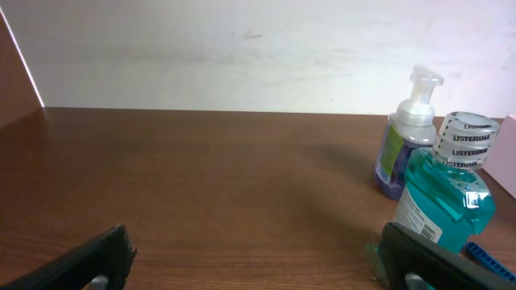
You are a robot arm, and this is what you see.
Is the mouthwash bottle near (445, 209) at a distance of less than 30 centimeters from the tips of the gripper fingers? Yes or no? yes
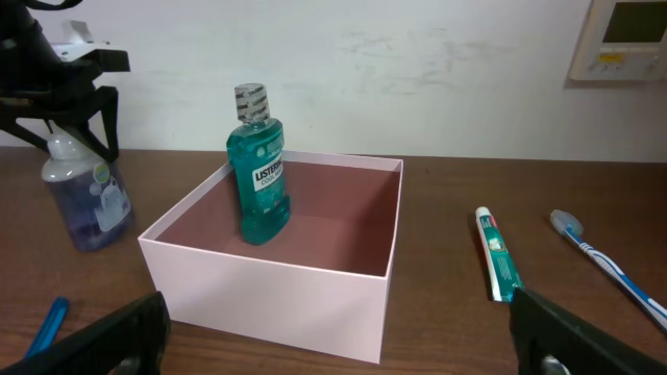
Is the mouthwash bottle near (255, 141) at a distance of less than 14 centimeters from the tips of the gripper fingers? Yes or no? no
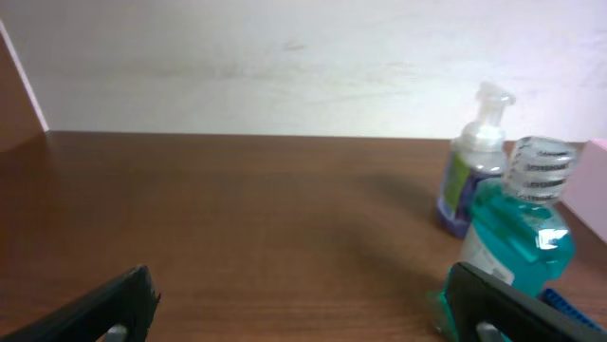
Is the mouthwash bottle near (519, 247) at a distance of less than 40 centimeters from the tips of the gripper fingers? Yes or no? yes
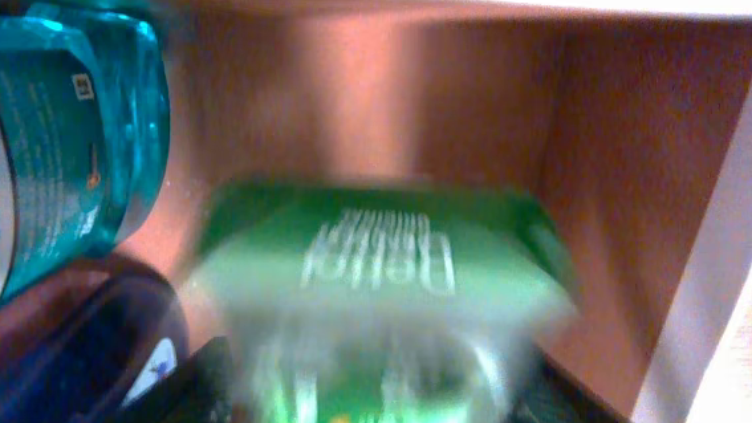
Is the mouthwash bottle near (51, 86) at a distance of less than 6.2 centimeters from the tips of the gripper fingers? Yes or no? no
